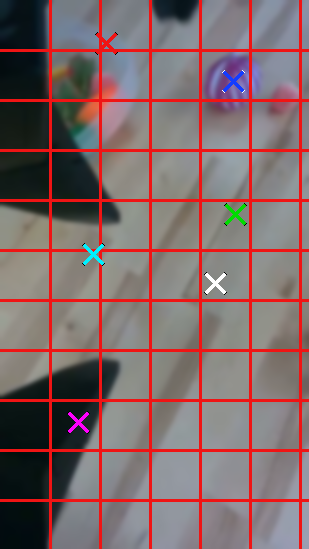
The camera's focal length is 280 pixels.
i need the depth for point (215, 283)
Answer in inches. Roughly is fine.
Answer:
10 inches
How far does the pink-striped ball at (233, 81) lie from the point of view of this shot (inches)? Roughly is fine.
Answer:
11 inches
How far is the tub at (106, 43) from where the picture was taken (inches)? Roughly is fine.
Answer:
14 inches
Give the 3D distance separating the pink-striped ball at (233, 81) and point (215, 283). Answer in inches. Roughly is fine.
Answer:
8 inches
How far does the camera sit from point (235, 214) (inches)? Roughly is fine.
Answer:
11 inches
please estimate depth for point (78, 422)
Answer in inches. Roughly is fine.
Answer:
3 inches
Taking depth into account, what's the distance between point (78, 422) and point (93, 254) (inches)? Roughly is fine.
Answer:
9 inches
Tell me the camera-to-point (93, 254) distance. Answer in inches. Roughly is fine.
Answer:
11 inches
